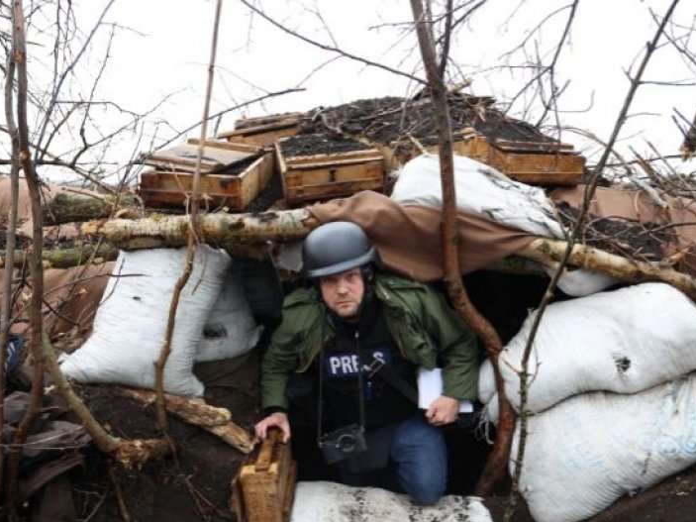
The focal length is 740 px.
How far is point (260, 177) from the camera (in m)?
3.729
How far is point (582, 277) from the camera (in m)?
3.225
